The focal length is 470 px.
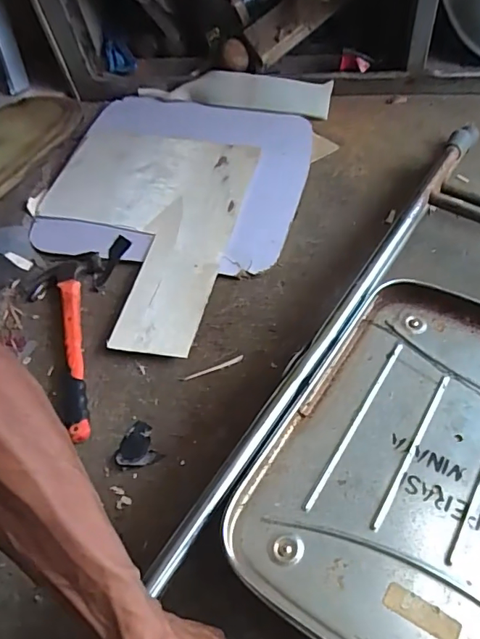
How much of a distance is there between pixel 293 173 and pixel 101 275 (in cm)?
32.6

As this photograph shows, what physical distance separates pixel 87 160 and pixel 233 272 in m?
0.321

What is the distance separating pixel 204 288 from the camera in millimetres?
635

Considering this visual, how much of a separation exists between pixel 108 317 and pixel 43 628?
1.165ft

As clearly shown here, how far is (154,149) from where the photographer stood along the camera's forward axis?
0.796 metres

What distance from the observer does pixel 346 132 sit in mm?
828

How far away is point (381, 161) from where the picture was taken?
769 millimetres

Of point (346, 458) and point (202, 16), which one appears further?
point (202, 16)

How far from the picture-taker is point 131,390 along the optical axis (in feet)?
1.920

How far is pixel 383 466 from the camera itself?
0.421 metres

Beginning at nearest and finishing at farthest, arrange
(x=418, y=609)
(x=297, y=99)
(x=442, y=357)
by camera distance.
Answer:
(x=418, y=609) < (x=442, y=357) < (x=297, y=99)

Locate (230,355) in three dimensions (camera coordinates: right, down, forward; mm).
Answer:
(-8, 49, 596)

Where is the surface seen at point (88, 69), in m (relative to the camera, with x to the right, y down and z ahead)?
(-0.233, -0.391, 0.861)

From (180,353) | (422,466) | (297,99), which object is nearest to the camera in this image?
(422,466)

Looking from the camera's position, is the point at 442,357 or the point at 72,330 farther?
the point at 72,330

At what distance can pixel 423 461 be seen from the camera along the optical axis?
420mm

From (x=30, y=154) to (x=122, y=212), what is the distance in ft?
0.607

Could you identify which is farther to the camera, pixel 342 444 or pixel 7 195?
pixel 7 195

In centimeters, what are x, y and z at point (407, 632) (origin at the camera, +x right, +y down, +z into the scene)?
(13.1, 24.8, 33.3)

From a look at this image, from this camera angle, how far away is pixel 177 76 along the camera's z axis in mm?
880

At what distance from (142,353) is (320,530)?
313 mm

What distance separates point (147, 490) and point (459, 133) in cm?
65.8

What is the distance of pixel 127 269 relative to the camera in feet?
2.283
